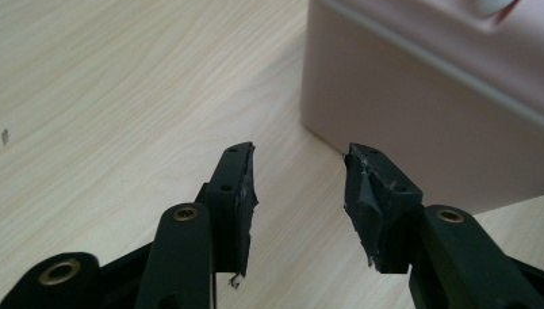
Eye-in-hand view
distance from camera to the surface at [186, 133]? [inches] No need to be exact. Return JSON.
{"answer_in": 10}
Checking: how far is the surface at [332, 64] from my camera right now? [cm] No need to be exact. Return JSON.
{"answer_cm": 17}
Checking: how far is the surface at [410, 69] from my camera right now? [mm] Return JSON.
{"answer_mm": 133}
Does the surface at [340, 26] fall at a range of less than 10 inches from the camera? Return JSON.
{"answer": true}
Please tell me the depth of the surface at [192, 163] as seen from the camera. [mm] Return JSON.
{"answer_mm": 238}
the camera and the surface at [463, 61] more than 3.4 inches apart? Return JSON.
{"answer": true}
